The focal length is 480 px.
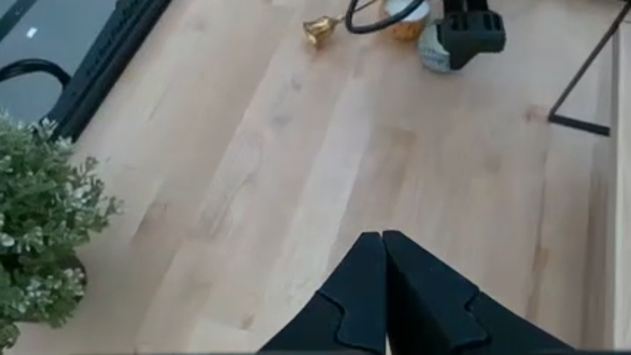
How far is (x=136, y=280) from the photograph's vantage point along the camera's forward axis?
1.483 feet

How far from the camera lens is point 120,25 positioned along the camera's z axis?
584mm

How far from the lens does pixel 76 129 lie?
1.714 ft

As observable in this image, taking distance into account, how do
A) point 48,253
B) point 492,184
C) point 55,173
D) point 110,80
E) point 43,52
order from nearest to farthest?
point 48,253 → point 55,173 → point 492,184 → point 110,80 → point 43,52

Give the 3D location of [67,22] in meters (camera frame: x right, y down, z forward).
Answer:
(-0.898, -0.560, 1.736)

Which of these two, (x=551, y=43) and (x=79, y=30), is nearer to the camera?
(x=551, y=43)

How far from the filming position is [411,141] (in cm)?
51.5

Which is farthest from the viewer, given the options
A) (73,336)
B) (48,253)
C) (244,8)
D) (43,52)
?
(43,52)

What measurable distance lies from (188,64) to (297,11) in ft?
0.506

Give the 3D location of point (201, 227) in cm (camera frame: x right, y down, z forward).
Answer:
(-11.1, 4.8, 47.5)

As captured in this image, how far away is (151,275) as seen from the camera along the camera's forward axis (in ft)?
1.487

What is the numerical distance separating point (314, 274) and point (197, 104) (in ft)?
0.775

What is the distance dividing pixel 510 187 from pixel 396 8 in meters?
0.241

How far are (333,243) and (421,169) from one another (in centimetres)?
12.4

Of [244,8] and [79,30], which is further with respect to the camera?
[79,30]

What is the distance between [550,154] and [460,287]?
487 millimetres

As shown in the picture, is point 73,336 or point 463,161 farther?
point 463,161

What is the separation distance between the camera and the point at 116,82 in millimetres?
558

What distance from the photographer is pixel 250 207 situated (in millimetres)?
483

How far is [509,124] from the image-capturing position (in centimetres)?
52.3

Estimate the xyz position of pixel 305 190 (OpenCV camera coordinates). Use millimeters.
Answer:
(-10, 13, 491)

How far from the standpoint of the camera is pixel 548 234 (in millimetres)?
464
